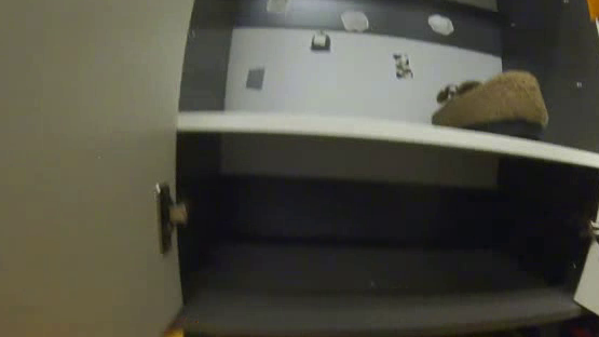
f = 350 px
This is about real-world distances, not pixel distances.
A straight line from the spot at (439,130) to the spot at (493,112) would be 101 mm long.
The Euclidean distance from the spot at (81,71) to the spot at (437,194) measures 534 mm.
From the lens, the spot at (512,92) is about 302 mm away.
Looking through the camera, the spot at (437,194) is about 542 mm away.
